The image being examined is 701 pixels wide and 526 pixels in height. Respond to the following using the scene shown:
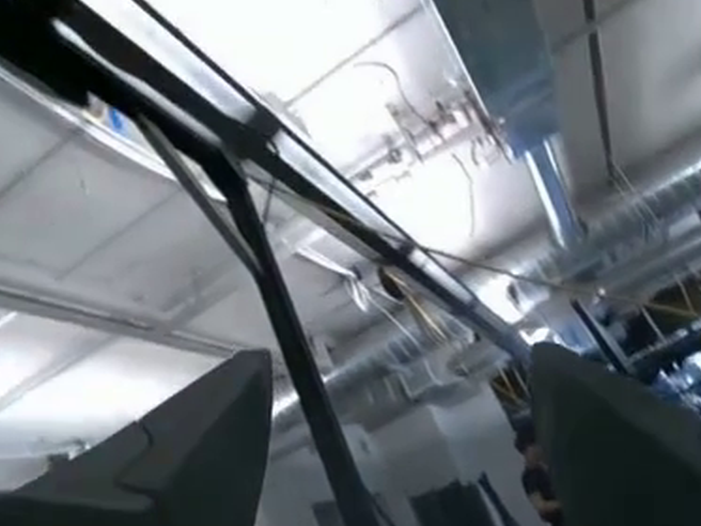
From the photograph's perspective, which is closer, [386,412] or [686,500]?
[686,500]

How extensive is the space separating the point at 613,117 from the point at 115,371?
11.007 ft

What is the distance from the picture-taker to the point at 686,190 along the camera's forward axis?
400.9 cm

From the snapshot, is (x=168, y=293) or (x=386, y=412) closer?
(x=168, y=293)

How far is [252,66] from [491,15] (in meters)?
0.95

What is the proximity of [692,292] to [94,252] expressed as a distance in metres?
4.51

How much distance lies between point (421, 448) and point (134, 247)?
8.758ft

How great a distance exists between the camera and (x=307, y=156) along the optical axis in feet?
6.16

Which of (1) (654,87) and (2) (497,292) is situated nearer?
(1) (654,87)

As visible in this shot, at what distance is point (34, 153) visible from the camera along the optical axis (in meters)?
2.41

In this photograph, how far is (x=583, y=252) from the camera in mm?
4197

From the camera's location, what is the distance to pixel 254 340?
13.149 feet

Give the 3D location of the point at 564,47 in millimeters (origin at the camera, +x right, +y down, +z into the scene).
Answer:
(1067, -1070, 3030)

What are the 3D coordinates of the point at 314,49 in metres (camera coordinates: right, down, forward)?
(-0.144, -0.862, 2.468)

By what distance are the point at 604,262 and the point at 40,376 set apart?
376.6cm

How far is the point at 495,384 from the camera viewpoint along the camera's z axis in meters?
4.54

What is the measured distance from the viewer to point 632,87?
3.42m

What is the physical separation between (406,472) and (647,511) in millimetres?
4756

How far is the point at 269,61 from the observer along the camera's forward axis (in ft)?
7.97

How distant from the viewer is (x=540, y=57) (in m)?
2.59

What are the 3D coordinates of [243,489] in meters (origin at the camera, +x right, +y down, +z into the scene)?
(-0.015, 0.031, 0.083)

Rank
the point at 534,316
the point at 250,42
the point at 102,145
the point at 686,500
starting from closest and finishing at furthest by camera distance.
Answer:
1. the point at 686,500
2. the point at 250,42
3. the point at 102,145
4. the point at 534,316

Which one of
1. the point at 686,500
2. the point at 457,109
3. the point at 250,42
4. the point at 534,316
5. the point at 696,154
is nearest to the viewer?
the point at 686,500
